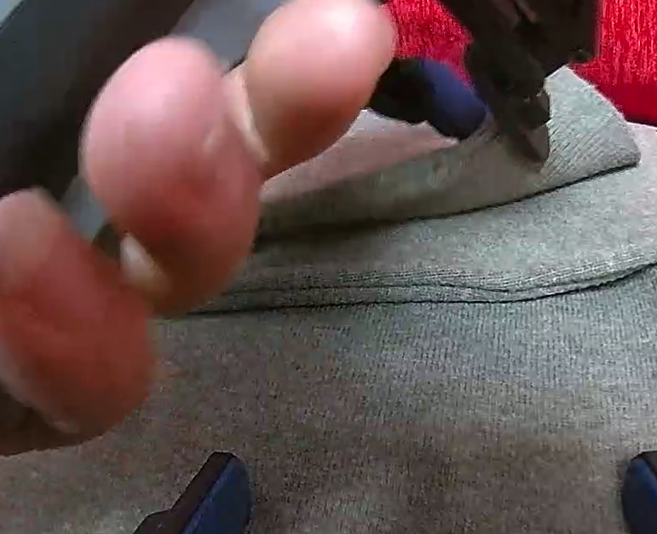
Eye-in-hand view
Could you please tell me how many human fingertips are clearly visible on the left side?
Three
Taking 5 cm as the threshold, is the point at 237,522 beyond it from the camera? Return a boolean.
true
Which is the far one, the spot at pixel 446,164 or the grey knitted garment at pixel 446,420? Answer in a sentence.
That's the spot at pixel 446,164.
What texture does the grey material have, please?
A fine, ribbed knit texture
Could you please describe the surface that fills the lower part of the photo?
It is a grey, knitted-looking fabric.
